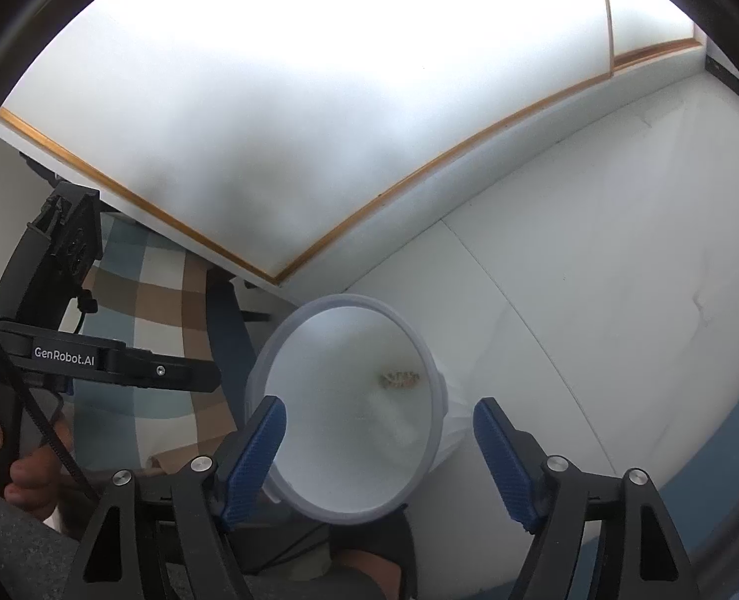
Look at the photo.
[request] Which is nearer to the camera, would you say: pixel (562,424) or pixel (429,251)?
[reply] Pixel (562,424).
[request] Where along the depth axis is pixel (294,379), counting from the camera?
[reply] Estimated at 32.0 centimetres.
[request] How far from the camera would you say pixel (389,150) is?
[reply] About 37.1 centimetres.
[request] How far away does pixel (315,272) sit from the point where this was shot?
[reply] Roughly 49.1 centimetres.
